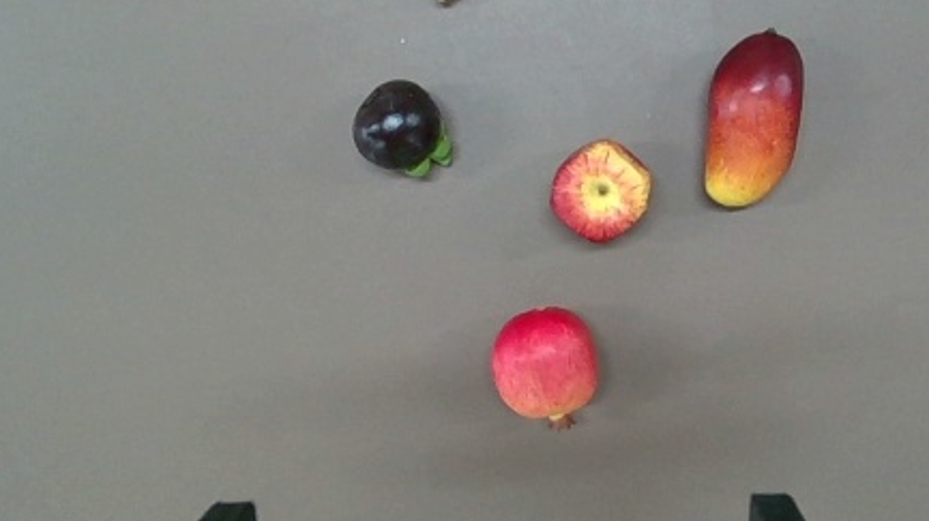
[request] Horizontally, is the small dark purple fruit at (395,127) on the left of the gripper?
[reply] Yes.
[request] Is the small dark purple fruit at (395,127) to the right of the uniformly red pomegranate or to the left of it, in the image?
[reply] Left.
